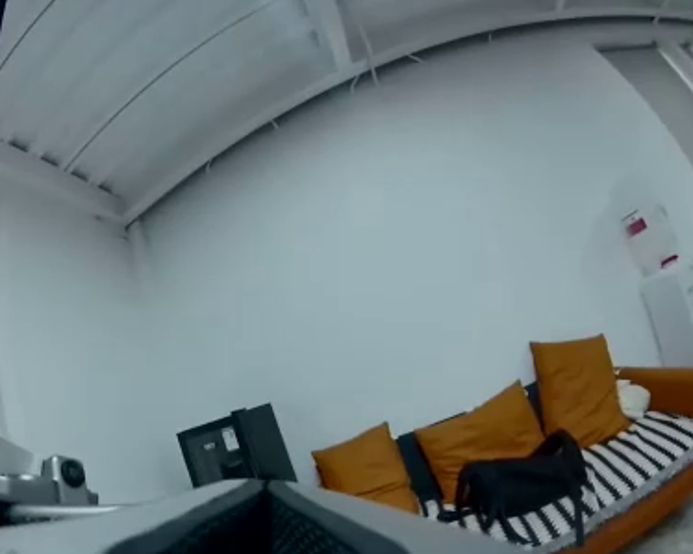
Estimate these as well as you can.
### Give the depth of pixel (438, 330) relative to the camera. [m]
1.41

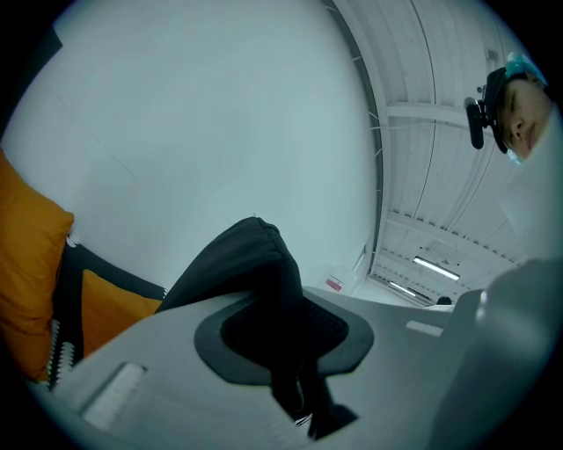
### Give the depth of pixel (186, 220) relative to the camera. [m]
0.40

